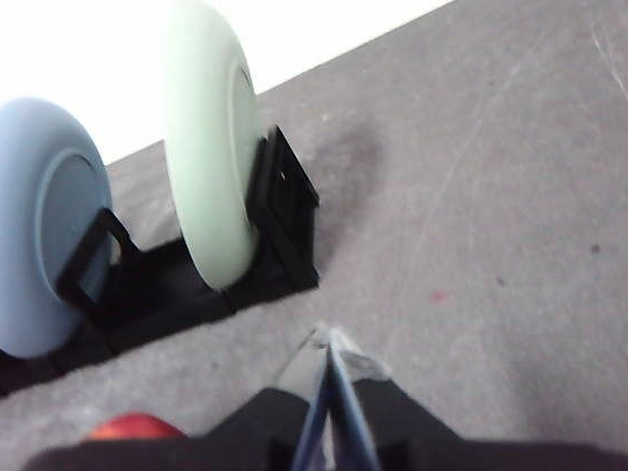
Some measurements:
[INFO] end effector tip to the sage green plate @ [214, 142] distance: 19 cm
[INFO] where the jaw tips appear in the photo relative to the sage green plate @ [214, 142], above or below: Below
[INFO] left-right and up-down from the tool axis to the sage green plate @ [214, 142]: Left by 7 cm; up by 2 cm
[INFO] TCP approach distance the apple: 8 cm
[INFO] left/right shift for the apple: Left by 9 cm
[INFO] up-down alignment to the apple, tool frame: Down by 10 cm
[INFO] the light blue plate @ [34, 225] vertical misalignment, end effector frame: Down by 4 cm
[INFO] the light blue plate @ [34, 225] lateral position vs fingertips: Left by 20 cm
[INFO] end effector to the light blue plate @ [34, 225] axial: 21 cm
